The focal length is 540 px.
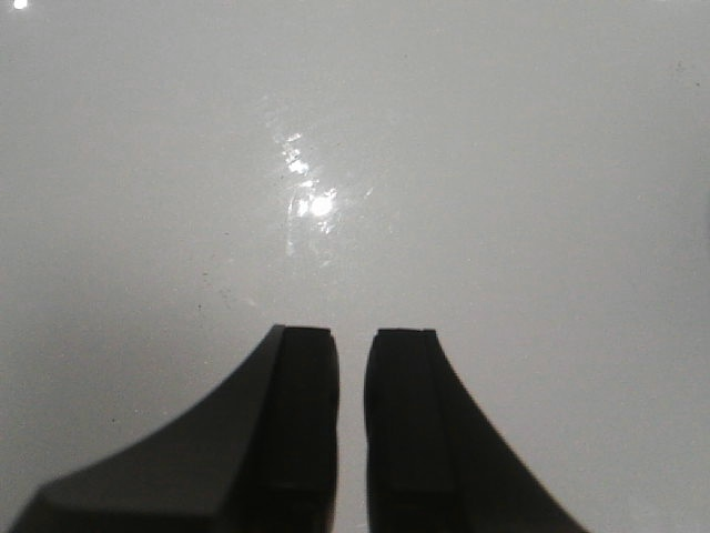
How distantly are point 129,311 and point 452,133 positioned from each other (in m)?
0.23

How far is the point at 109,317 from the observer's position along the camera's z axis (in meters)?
0.33

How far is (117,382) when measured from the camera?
1.013 ft

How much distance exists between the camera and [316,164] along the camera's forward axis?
364mm

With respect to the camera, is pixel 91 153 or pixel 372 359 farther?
pixel 91 153

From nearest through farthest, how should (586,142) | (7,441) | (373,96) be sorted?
(7,441)
(586,142)
(373,96)

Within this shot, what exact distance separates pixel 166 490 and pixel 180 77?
15.35 inches

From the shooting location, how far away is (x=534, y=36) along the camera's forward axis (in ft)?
1.31

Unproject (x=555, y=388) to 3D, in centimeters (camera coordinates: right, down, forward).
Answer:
(10.6, 7.8, 29.2)

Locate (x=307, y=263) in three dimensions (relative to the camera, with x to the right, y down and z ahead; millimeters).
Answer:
(-29, 13, 332)

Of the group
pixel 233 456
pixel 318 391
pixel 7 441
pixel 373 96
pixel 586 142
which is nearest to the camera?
pixel 233 456

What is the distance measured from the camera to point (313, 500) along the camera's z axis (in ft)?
0.24

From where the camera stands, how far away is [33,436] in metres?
0.30

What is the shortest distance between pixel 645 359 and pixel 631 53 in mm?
220

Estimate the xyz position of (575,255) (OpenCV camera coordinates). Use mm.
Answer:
(130, 8, 324)

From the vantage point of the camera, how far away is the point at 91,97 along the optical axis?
40.3 centimetres

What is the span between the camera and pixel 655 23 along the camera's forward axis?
398mm

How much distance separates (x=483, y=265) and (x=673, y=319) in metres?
0.11

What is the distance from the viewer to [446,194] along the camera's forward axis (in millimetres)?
347

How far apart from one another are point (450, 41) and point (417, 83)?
4.6 cm

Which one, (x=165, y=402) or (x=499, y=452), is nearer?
(x=499, y=452)

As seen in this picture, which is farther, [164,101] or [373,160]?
[164,101]

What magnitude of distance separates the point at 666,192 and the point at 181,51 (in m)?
0.35
